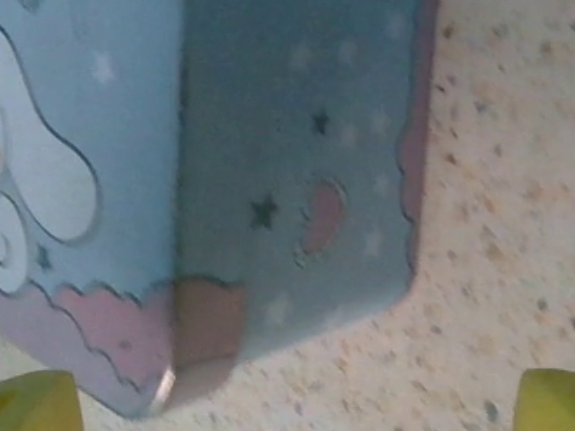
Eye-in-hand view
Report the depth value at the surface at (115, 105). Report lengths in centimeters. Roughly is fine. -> ~11 cm
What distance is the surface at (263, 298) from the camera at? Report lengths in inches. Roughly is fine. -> ~5 in
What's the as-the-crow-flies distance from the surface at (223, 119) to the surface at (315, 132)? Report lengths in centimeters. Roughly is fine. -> ~2 cm
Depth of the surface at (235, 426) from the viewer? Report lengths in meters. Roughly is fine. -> ~0.22 m
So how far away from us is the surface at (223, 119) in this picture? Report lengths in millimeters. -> ~106 mm
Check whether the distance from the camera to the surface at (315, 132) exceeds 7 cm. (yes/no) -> yes
